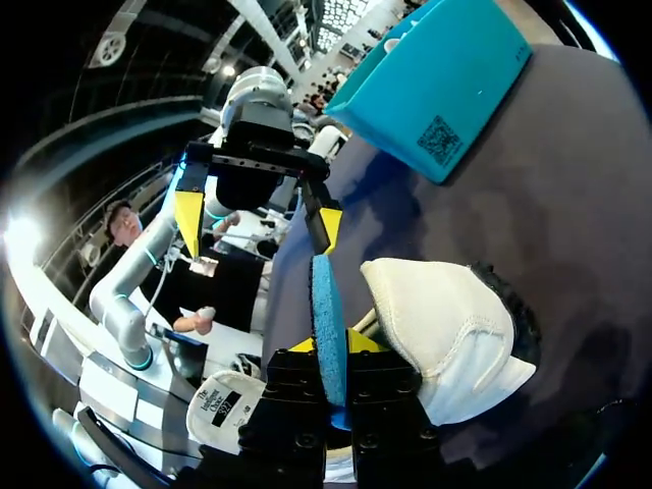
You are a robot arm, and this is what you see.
In camera coordinates, the point at (260, 141) has a depth of 6 in.
In the real scene, the point at (478, 103) and the point at (201, 210) are separated by 11 in, point to point.
Relative to the camera, the point at (365, 308) sits at a depth of 10 in.
Seen from the camera, the point at (290, 363) lies at a depth of 3 in.
Of the point at (201, 210) and the point at (384, 69), the one sitting further away is the point at (384, 69).
